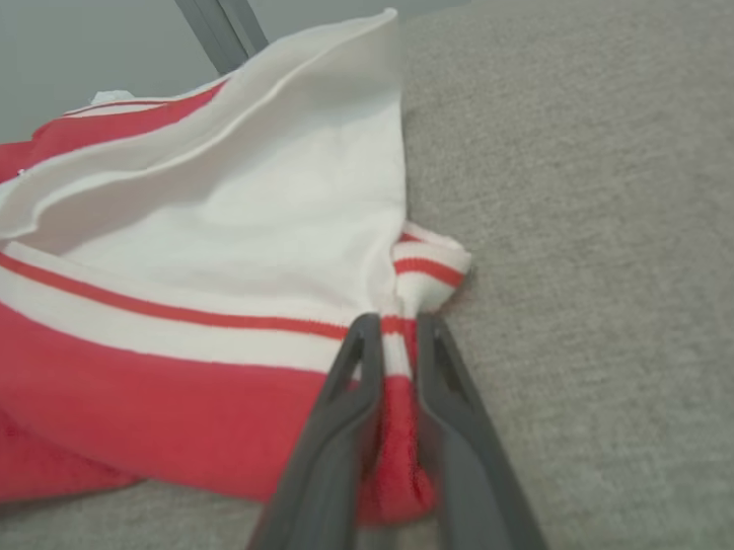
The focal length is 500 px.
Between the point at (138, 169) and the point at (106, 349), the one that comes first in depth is the point at (106, 349).
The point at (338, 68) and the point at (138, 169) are 7 cm apart.
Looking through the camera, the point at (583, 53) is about 16 cm away.
